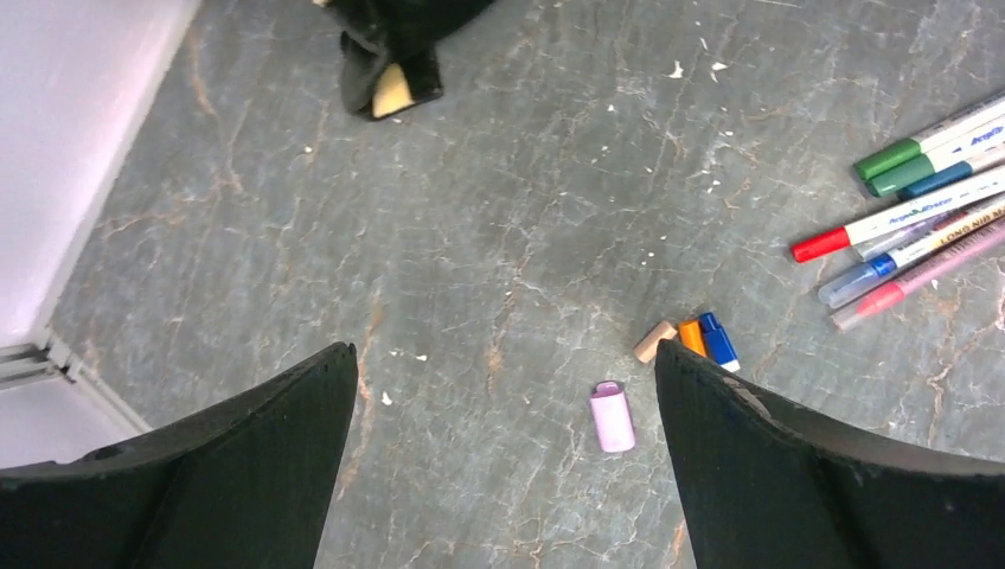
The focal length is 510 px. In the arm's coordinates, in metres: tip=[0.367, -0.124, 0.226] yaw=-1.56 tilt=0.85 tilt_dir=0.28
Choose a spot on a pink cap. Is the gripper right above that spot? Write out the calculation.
Pink cap: at (608, 403)
Going straight down, the gripper lands at: (596, 290)
Offset right in the picture ≈ 0.010 m
Offset up in the picture ≈ -0.074 m
Picture right, in the arm's axes = (cos(yaw), sin(yaw)) = (cos(-1.56), sin(-1.56)) = (0.011, -1.000)
Picture up, in the arm's axes = (-sin(yaw), cos(yaw)) = (1.000, 0.011)
Move = offset right · picture right + offset up · picture up = 0.010 · (0.011, -1.000) + (-0.074) · (1.000, 0.011) = (-0.074, -0.011) m
Goal = tip + move = (0.367, -0.124) + (-0.074, -0.011) = (0.293, -0.135) m
Length of the move = √((-0.074)² + (-0.011)²) = 0.075 m
Lined up (within 0.02 m)? 0.075 ≥ 0.02, so no
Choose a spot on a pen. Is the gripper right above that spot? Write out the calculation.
Pen: at (846, 319)
Going straight down, the gripper lands at: (596, 290)
Offset right in the picture ≈ 0.152 m
Offset up in the picture ≈ -0.015 m
Picture right, in the arm's axes = (cos(yaw), sin(yaw)) = (cos(-1.56), sin(-1.56)) = (0.011, -1.000)
Picture up, in the arm's axes = (-sin(yaw), cos(yaw)) = (1.000, 0.011)
Move = offset right · picture right + offset up · picture up = 0.152 · (0.011, -1.000) + (-0.015) · (1.000, 0.011) = (-0.013, -0.152) m
Goal = tip + move = (0.367, -0.124) + (-0.013, -0.152) = (0.354, -0.276) m
Length of the move = √((-0.013)² + (-0.152)²) = 0.153 m
Lined up (within 0.02 m)? 0.153 ≥ 0.02, so no
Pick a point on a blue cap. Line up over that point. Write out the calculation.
Blue cap: at (714, 334)
Going straight down, the gripper lands at: (596, 290)
Offset right in the picture ≈ 0.076 m
Offset up in the picture ≈ -0.027 m
Picture right, in the arm's axes = (cos(yaw), sin(yaw)) = (cos(-1.56), sin(-1.56)) = (0.011, -1.000)
Picture up, in the arm's axes = (-sin(yaw), cos(yaw)) = (1.000, 0.011)
Move = offset right · picture right + offset up · picture up = 0.076 · (0.011, -1.000) + (-0.027) · (1.000, 0.011) = (-0.026, -0.076) m
Goal = tip + move = (0.367, -0.124) + (-0.026, -0.076) = (0.341, -0.200) m
Length of the move = √((-0.026)² + (-0.076)²) = 0.080 m
Lined up before moving (within 0.02 m)? 0.080 ≥ 0.02, so no
